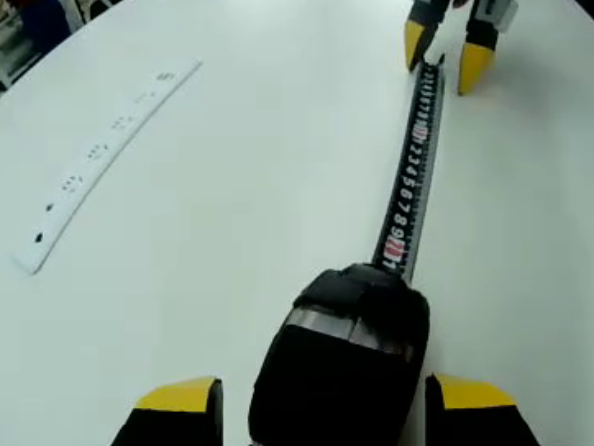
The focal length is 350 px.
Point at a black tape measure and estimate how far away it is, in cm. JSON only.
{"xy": [340, 369], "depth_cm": 8.3}
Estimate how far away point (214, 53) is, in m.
0.374
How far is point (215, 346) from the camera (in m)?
0.167
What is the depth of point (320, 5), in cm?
44.9
